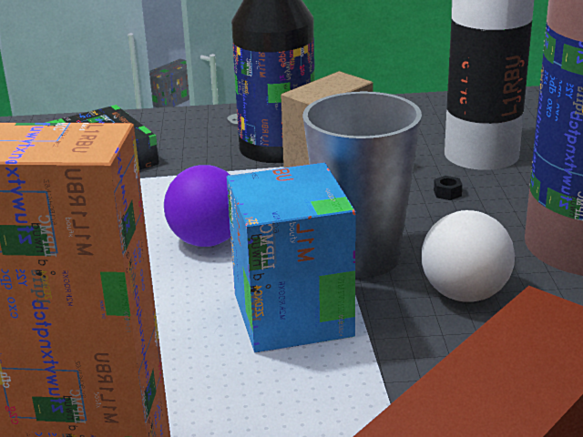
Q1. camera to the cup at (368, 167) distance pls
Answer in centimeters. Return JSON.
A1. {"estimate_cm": 58.6}

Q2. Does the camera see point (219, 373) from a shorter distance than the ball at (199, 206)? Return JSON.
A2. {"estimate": true}

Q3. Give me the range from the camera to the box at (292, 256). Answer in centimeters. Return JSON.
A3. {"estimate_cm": 54.1}

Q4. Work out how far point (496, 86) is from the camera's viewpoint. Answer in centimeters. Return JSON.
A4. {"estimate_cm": 73.7}

